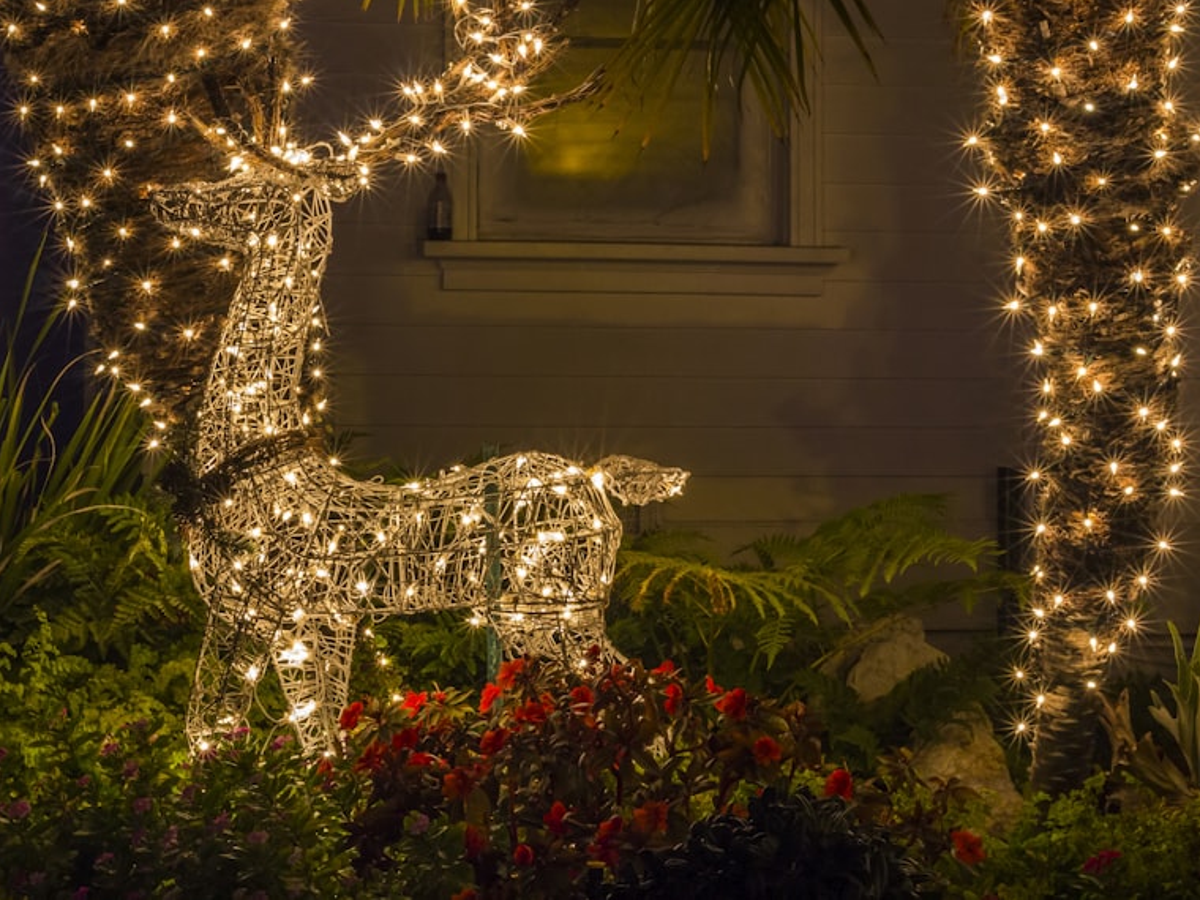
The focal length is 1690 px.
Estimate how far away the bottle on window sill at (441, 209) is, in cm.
718.0
